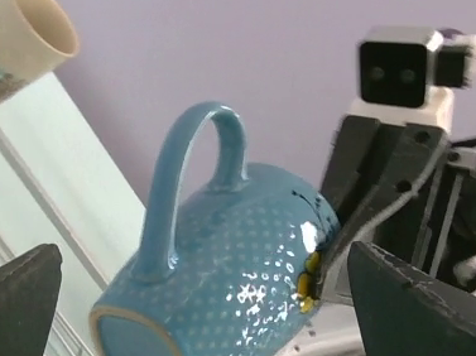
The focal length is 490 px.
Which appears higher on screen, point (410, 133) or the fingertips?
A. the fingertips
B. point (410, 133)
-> B
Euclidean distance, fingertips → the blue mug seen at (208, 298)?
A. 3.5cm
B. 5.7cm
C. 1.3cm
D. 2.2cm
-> A
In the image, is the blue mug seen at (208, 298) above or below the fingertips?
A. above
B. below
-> B
